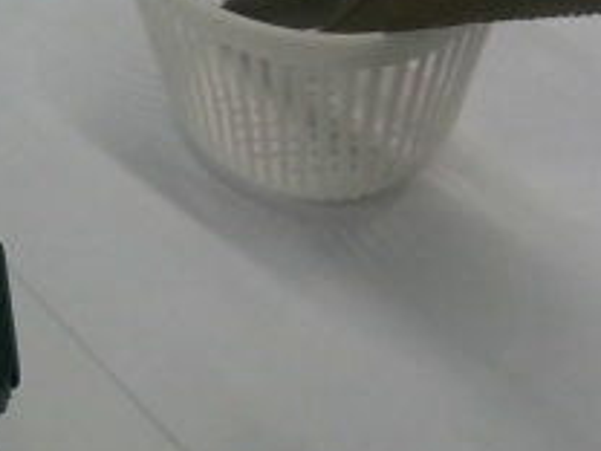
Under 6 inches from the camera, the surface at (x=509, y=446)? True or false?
false
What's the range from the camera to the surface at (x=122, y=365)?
8.8 inches
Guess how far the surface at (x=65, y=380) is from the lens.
8.7 inches
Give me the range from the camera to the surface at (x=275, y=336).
9.0 inches
